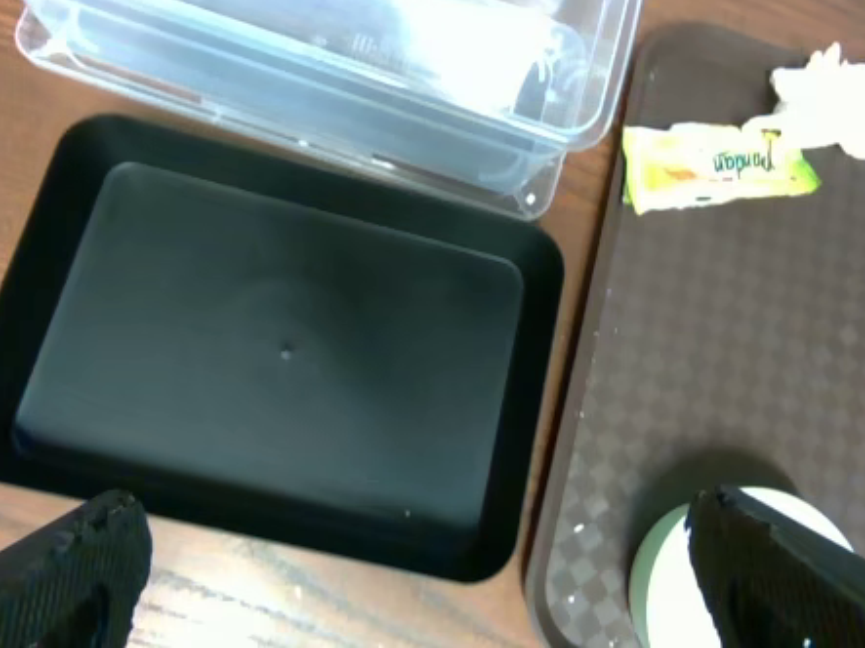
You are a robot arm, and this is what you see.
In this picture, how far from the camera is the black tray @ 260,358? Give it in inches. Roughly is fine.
14 inches
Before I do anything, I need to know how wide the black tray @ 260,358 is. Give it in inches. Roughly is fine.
8 inches
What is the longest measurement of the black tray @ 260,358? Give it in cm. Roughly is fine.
28 centimetres
